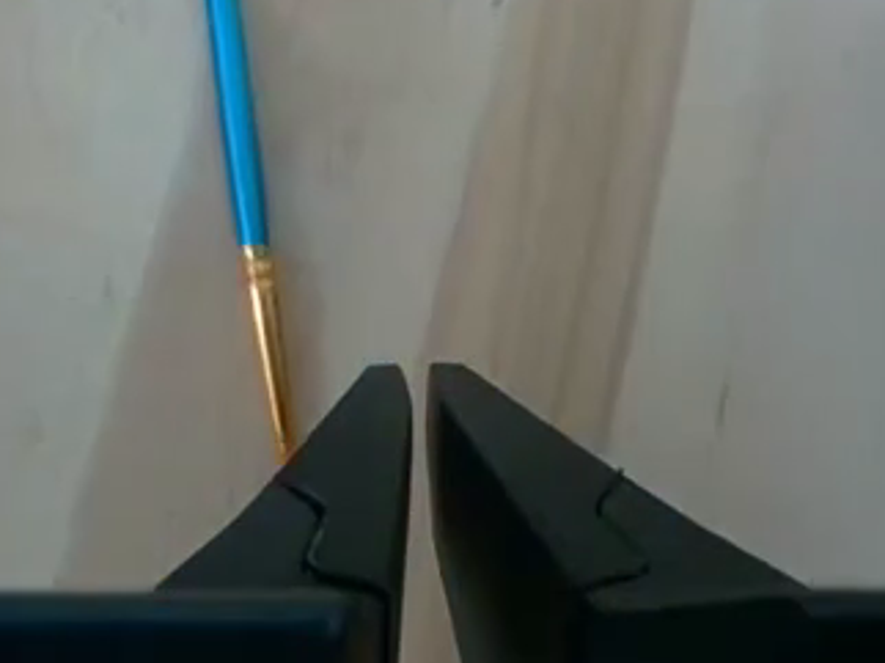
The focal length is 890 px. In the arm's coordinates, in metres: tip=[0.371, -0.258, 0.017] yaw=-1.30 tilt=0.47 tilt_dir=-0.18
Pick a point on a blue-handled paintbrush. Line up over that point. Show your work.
Blue-handled paintbrush: at (223, 15)
Going straight down, the gripper lands at: (364, 381)
Offset right in the image ≈ -0.022 m
Offset up in the image ≈ 0.055 m
Image right, in the arm's axes = (cos(yaw), sin(yaw)) = (cos(-1.30), sin(-1.30)) = (0.267, -0.964)
Image up, in the arm's axes = (-sin(yaw), cos(yaw)) = (0.964, 0.267)
Move = offset right × image right + offset up × image up = -0.022 × (0.267, -0.964) + 0.055 × (0.964, 0.267) = (0.047, 0.036) m
Target = tip + move = (0.371, -0.258) + (0.047, 0.036) = (0.418, -0.222) m
Length of the move = √(0.047² + 0.036²) = 0.059 m
Already lined up (within 0.02 m)? 0.059 ≥ 0.02, so no
